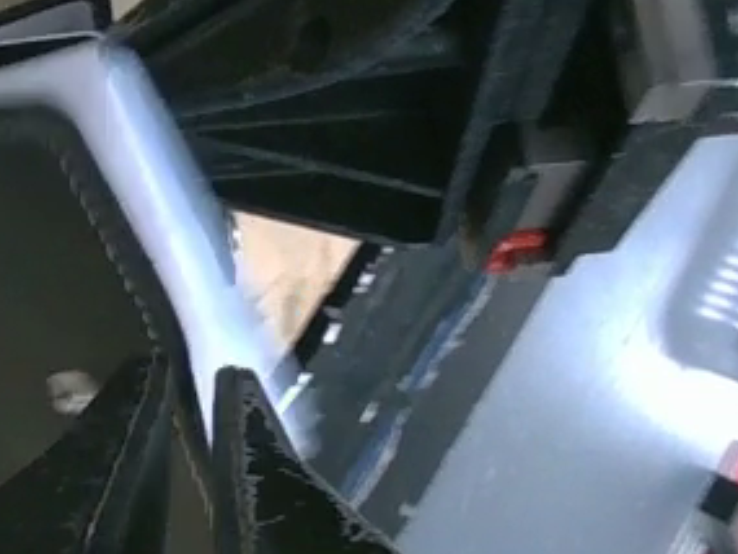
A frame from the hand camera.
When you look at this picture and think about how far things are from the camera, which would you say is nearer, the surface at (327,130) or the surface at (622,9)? The surface at (622,9).
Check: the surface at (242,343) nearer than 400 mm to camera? Yes.
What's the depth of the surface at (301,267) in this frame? 327 mm.
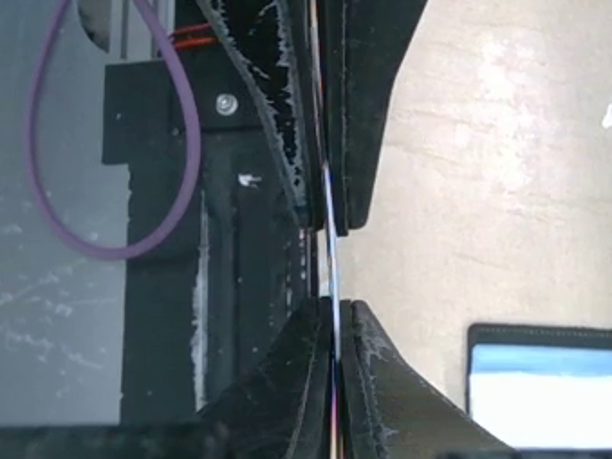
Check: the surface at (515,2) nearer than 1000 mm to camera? Yes.
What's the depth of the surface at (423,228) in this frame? 458 mm.
